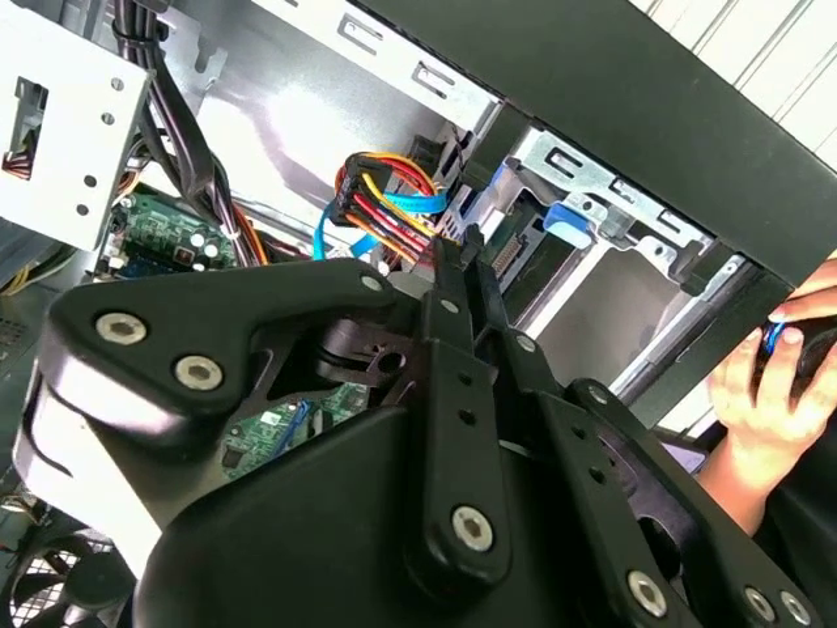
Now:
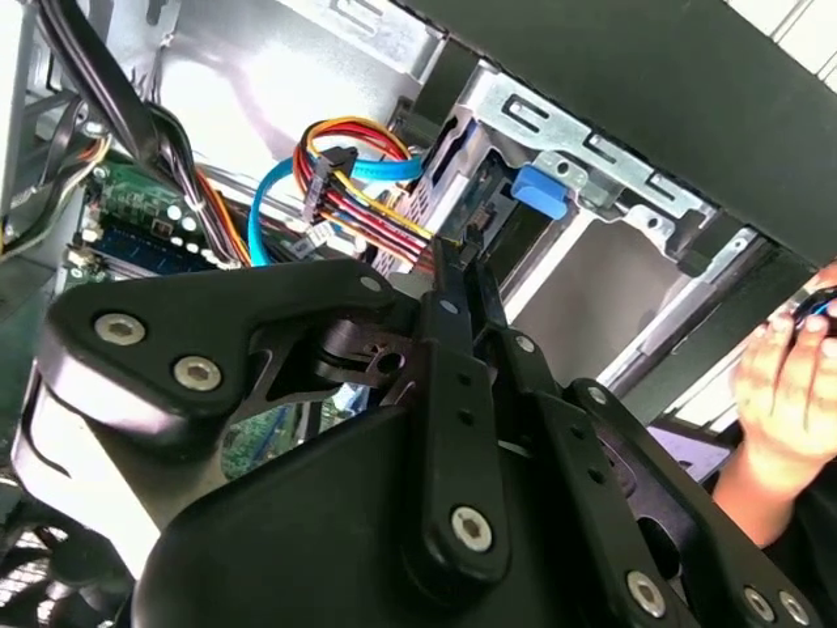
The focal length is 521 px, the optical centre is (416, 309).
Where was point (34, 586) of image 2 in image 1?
[47, 612]
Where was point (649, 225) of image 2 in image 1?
[655, 253]
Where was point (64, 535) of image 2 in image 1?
[75, 559]
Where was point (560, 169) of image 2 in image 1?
[585, 206]
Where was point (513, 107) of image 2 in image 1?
[554, 158]
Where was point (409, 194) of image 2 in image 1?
[434, 224]
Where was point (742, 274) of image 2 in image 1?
[733, 292]
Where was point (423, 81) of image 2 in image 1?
[481, 137]
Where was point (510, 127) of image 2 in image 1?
[551, 174]
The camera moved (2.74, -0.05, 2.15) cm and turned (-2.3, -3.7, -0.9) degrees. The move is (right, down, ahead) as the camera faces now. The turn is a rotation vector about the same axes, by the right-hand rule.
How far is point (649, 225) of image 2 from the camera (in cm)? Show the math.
Match in image 1: (655, 253)
Lens distortion: small
Corrected for the turn = (655, 253) rotated by (2.3, 3.7, 0.9) degrees = (699, 234)
Shift in x = 699 − 649 = 50 px
Pixels from centre = 699 − 416 = 283 px
Depth = (focal length × move right − pixels from centre × move ahead) / shift = (521 × 2.74 − 283 × 2.15) / 50 = (1427.54 − 608.45) / 50 = 819.09 / 50 = 16.4 cm
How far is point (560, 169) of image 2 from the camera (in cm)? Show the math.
Match in image 1: (585, 206)
Lens distortion: small
Corrected for the turn = (585, 206) rotated by (2.3, 3.7, 0.9) degrees = (627, 184)
Shift in x = 627 − 560 = 67 px
Pixels from centre = 627 − 416 = 211 px
Depth = (focal length × move right − pixels from centre × move ahead) / shift = (521 × 2.74 − 211 × 2.15) / 67 = (1427.54 − 453.65) / 67 = 973.89 / 67 = 14.5 cm
